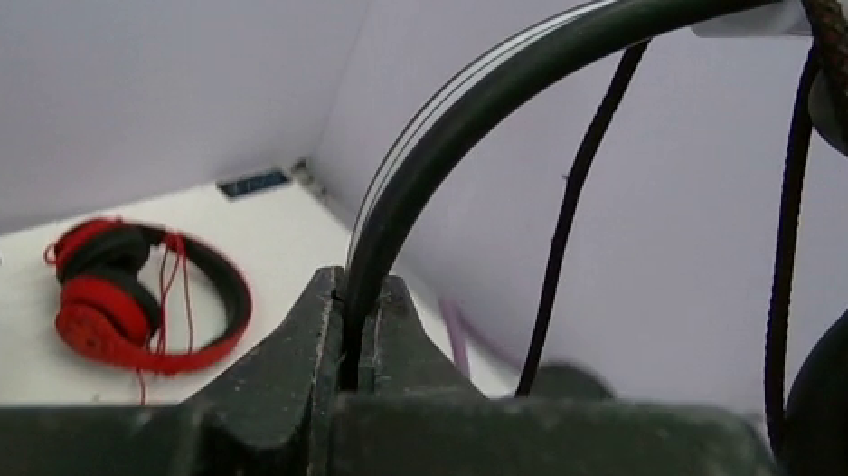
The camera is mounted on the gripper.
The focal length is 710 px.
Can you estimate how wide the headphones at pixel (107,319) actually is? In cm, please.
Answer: About 17.8 centimetres across.
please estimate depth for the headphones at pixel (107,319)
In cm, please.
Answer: Close to 60.6 centimetres.
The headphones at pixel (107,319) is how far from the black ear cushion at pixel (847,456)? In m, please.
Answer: They're about 0.566 metres apart.
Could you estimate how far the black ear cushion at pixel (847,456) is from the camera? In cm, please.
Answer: 15.8 centimetres, roughly.
